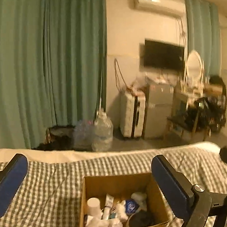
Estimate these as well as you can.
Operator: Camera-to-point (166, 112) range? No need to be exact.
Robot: 2.2 m
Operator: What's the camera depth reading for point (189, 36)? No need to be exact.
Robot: 2.3 m
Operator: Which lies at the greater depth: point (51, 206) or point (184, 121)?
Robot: Point (184, 121)
